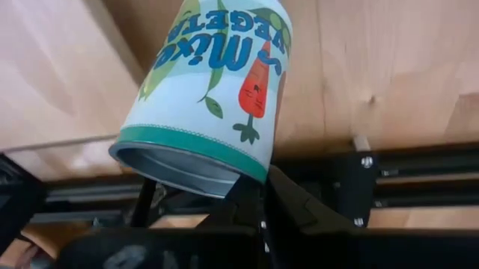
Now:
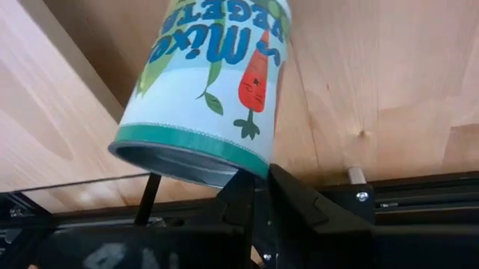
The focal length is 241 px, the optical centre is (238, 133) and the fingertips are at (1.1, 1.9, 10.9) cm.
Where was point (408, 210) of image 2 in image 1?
[407, 178]
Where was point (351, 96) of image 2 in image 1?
[367, 58]
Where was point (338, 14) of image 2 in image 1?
out of view
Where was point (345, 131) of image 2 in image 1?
[356, 96]
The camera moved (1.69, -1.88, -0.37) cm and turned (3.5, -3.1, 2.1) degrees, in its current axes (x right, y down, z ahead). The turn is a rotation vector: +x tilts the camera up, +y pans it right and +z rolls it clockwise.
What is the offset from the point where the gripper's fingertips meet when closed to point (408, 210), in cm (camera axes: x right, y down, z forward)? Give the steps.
Match in image 1: (407, 178)
Lens distortion: small
Without the rotation = (407, 178) rotated by (-3.5, 3.1, -2.1) degrees = (432, 189)
Shift in x = 432 - 408 = 24 px
Pixels from centre = 432 - 238 = 194 px
Depth = (focal length · move right - pixels from centre · move ahead) / shift = (241 · 1.69 - 194 · (-0.37)) / 24 = (407.29 - (-71.78)) / 24 = 479.07 / 24 = 20.0 cm
Right of the camera ≈ 14.3 cm
Down from the camera ≈ 6.5 cm
From the fingertips = (right, down, depth) - fingertips = (14.3, 6.5, 20.0) - (1.1, 1.9, 10.9) = (13.2, 4.6, 9.1) cm
Between the fingers? no
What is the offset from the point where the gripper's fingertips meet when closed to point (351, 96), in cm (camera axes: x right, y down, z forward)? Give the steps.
Match in image 1: (367, 58)
Lens distortion: small
Without the rotation = (367, 58) rotated by (-3.5, 3.1, -2.1) degrees = (379, 67)
Shift in y = 67 - 96 = -29 px
Pixels from centre = 67 - 133 = -66 px
Depth = (focal length · move down - pixels from centre · move ahead) / shift = (241 · (-1.88) - (-66) · (-0.37)) / (-29) = (-453.08 - 24.42) / (-29) = -477.5 / (-29) = 16.5 cm
Right of the camera = (x - centre x) · depth / focal length = (351 - 238) · 16.5 / 241 = 7.7 cm
Down from the camera = (y - centre y) · depth / focal length = (96 - 133) · 16.5 / 241 = -2.5 cm
From the fingertips = (right, down, depth) - fingertips = (7.7, -2.5, 16.5) - (1.1, 1.9, 10.9) = (6.6, -4.4, 5.6) cm
Between the fingers? no
